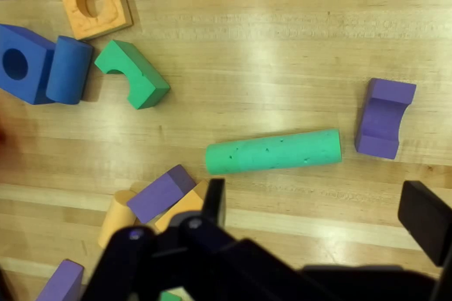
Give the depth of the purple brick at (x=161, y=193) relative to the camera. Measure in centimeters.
About 40 centimeters
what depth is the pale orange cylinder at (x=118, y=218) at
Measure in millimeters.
About 421 millimeters
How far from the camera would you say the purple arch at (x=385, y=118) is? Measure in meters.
About 0.33 meters
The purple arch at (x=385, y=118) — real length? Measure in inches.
About 3 inches
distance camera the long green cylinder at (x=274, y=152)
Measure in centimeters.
About 35 centimeters
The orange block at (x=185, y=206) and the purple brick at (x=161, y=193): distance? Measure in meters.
About 0.03 meters
